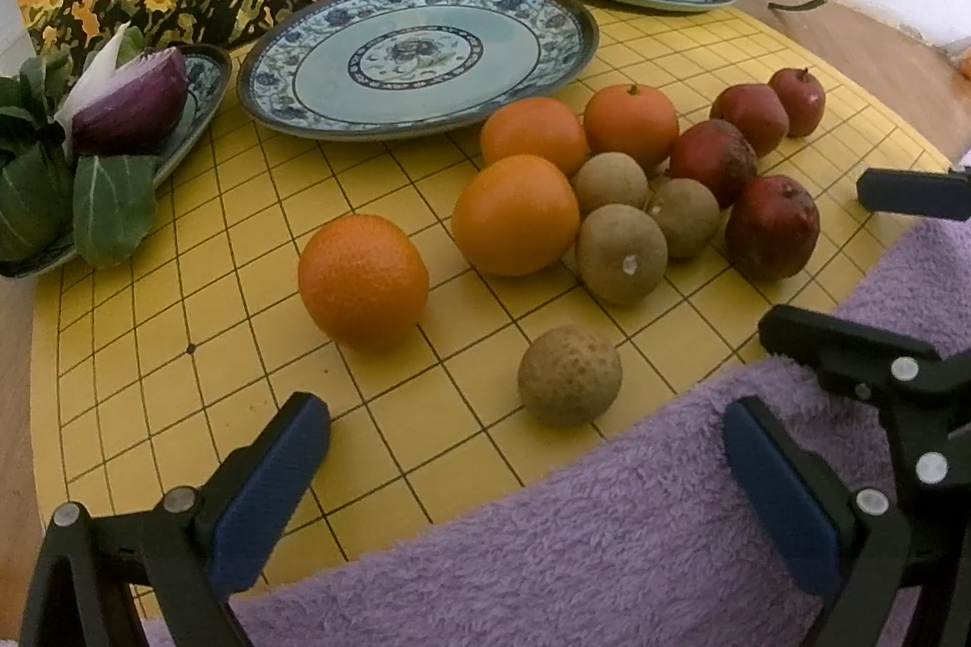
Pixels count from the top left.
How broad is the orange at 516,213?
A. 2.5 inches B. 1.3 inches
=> B.
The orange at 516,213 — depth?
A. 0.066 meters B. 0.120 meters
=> B.
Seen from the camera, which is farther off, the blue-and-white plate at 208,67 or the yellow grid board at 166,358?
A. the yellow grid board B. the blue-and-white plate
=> B.
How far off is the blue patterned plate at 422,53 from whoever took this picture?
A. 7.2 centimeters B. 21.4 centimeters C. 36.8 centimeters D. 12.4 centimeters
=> B.
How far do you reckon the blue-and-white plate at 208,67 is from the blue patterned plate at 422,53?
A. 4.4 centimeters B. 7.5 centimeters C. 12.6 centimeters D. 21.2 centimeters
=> C.
